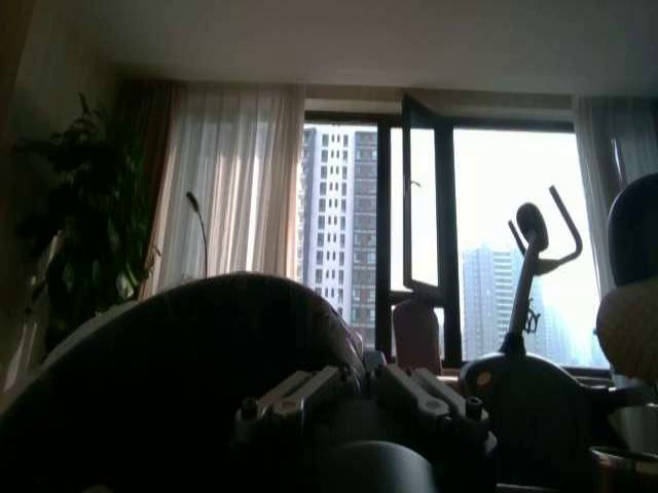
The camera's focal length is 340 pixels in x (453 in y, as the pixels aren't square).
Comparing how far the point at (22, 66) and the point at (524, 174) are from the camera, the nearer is the point at (22, 66).
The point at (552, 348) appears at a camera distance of 266 centimetres.
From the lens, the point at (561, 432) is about 170 centimetres away.
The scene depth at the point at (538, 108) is 300 centimetres.
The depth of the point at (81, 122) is 225 centimetres.
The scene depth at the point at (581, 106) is 295 centimetres.
